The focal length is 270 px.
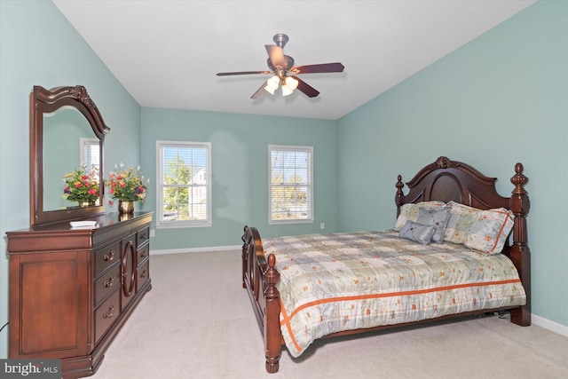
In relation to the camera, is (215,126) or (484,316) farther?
(215,126)

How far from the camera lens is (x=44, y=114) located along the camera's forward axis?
218 cm

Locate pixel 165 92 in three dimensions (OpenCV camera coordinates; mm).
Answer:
(-1980, -1617, 4590)

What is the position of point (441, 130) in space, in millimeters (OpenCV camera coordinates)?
(2041, -759, 3559)

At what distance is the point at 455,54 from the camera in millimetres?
3307

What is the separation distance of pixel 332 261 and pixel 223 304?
58.2 inches

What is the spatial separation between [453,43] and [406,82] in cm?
98

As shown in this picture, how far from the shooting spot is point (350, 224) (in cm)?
578

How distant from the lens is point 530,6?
254 cm

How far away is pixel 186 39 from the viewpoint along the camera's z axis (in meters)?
3.01

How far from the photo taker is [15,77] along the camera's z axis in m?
1.93

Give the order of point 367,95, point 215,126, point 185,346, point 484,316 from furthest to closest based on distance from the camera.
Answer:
point 215,126, point 367,95, point 484,316, point 185,346

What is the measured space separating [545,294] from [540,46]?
87.8 inches

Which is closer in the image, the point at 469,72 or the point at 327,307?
the point at 327,307

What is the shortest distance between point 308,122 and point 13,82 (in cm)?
498

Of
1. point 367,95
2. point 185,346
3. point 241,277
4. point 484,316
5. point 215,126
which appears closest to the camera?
point 185,346

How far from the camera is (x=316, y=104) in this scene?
17.1ft

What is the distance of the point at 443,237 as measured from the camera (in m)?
2.88

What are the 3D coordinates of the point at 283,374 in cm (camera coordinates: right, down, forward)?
(0, 127, 188)

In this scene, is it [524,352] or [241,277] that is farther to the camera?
[241,277]

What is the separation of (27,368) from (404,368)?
8.14ft

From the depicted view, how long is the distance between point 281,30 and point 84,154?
237cm

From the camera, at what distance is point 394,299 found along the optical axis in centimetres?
208
